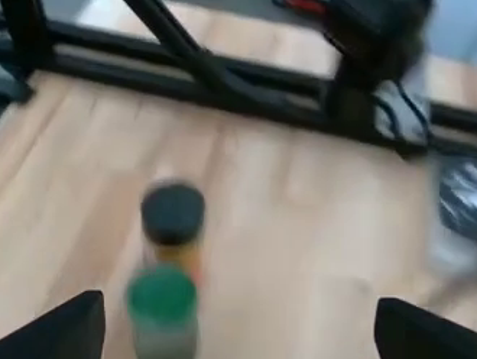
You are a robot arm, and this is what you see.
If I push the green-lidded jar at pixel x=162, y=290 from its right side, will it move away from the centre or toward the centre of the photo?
Away from the centre.
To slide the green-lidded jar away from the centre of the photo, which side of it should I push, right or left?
Right.
